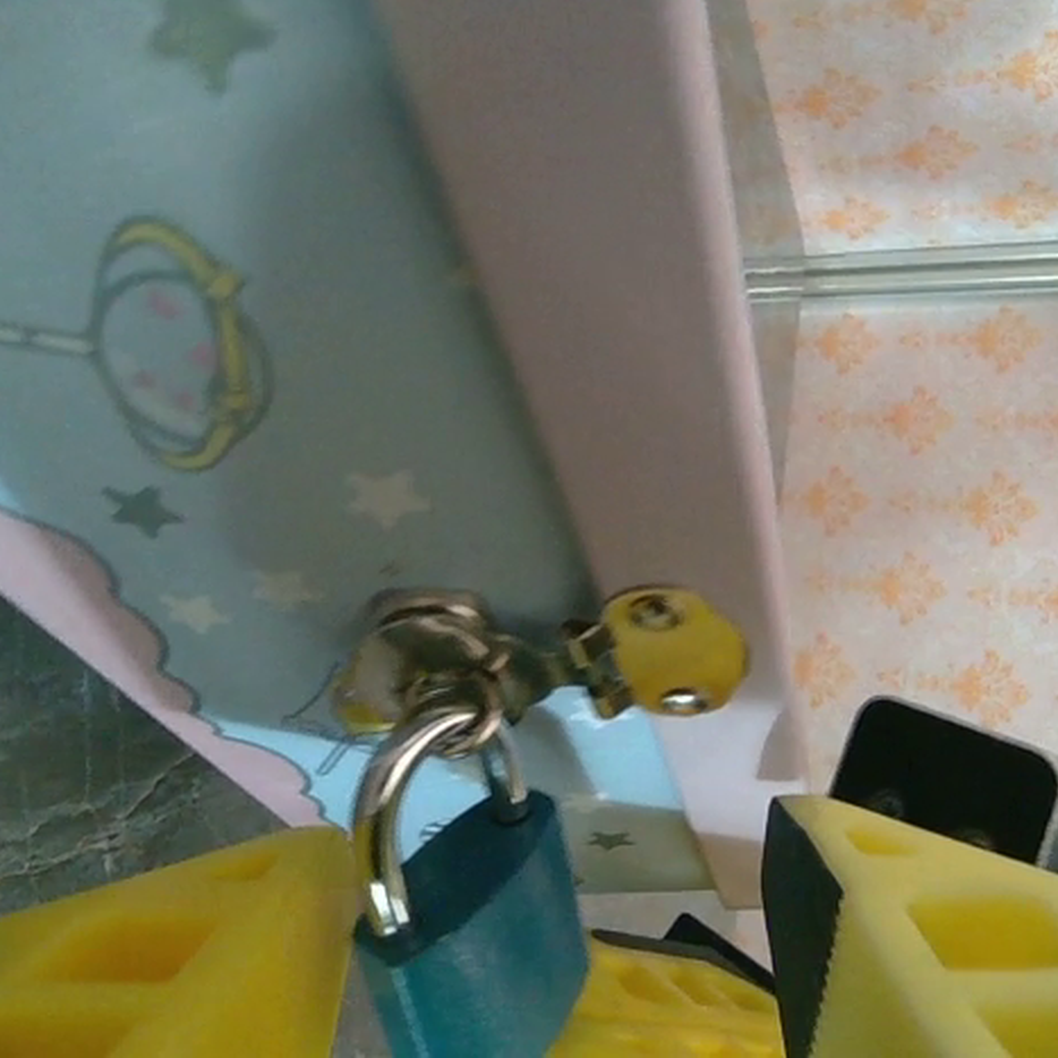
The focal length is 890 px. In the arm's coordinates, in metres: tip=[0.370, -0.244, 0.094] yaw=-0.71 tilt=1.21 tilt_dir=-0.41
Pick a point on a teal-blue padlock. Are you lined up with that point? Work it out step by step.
Teal-blue padlock: at (472, 954)
Spot straight below the gripper: (520, 839)
Gap right in the image ≈ -0.012 m
Gap up in the image ≈ -0.006 m
Image right, in the arm's axes = (cos(yaw), sin(yaw)) = (cos(-0.71), sin(-0.71)) = (0.758, -0.652)
Image up, in the arm's axes = (-sin(yaw), cos(yaw)) = (0.652, 0.758)
Move = gap right × image right + gap up × image up = -0.012 × (0.758, -0.652) + (-0.006) × (0.652, 0.758) = (-0.013, 0.003) m
New position = tip + move = (0.370, -0.244) + (-0.013, 0.003) = (0.357, -0.241) m
Distance to move = √((-0.013)² + 0.003²) = 0.013 m
Lined up (within 0.02 m)? 0.013 < 0.02, so yes
